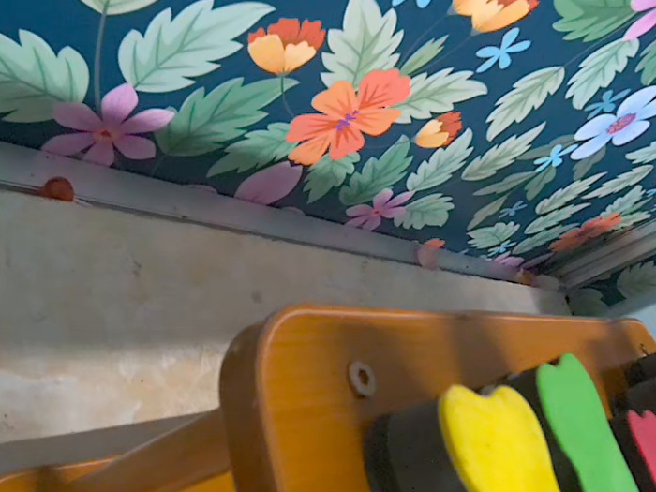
range to the spot at <2, 440> = 21.6 centimetres.
nearest to cam (the spot at <130, 376>|the spot at <439, 207>) = The spot at <130, 376>.
the spot at <544, 231>/the spot at <487, 82> farther from lens = The spot at <544, 231>.
the spot at <487, 82> ↔ the spot at <289, 256> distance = 16.2 centimetres.
point-to-point distance the spot at <184, 171>–the spot at <544, 231> = 46.7 centimetres.
the spot at <2, 440> ↔ the spot at <130, 376> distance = 6.0 centimetres.
